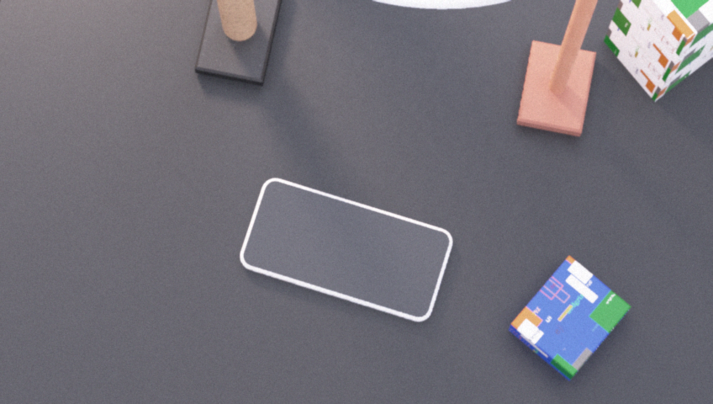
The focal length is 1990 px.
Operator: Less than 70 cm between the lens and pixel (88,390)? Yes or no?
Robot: No.
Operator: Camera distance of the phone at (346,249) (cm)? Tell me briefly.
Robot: It's about 157 cm away.
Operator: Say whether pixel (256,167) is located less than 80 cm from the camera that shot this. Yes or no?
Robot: No.
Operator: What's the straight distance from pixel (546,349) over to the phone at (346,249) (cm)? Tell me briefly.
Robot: ~18 cm
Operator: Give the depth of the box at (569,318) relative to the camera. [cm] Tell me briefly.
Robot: That's 154 cm.
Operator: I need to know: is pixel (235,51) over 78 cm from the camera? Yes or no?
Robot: Yes.
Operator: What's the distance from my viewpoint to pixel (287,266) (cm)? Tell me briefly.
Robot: It's 157 cm away.
